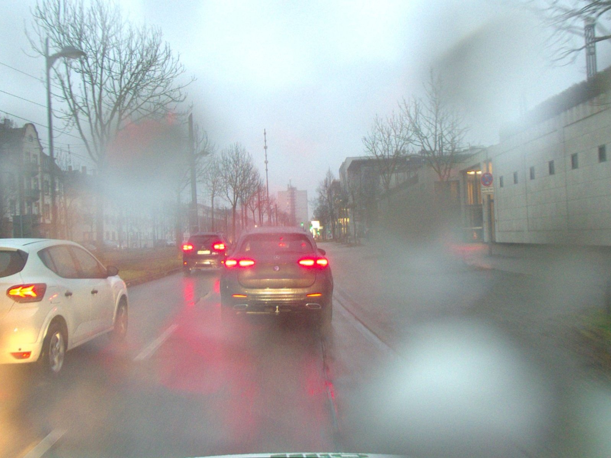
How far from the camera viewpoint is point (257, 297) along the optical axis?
9236 millimetres

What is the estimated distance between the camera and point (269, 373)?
9103mm

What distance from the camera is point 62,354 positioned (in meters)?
6.31

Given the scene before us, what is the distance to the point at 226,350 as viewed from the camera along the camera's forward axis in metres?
9.05

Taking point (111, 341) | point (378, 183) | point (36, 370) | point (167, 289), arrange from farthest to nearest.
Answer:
point (378, 183) > point (167, 289) > point (111, 341) > point (36, 370)

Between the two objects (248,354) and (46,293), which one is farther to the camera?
(248,354)

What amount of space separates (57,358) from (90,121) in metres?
14.8

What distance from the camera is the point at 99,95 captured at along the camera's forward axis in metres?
19.6

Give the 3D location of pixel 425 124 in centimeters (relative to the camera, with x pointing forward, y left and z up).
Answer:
(2047, -397, 330)

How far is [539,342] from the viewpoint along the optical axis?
7.70 m

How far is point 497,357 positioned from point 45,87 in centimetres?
1456

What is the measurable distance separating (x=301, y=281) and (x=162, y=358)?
96.0 inches

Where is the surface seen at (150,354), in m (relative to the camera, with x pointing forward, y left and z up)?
(8.32, 2.11, -1.62)

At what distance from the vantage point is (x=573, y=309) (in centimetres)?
990

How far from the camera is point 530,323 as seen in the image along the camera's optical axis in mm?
9125

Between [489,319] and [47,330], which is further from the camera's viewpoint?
[489,319]

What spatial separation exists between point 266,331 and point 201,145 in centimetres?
2554

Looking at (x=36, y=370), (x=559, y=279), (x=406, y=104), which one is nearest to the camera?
(x=36, y=370)

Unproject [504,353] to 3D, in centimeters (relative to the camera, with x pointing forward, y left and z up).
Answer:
(740, -236, -141)

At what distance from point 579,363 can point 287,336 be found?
4152mm

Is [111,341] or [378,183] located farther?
[378,183]

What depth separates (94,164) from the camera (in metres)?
20.6

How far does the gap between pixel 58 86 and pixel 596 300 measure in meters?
14.6
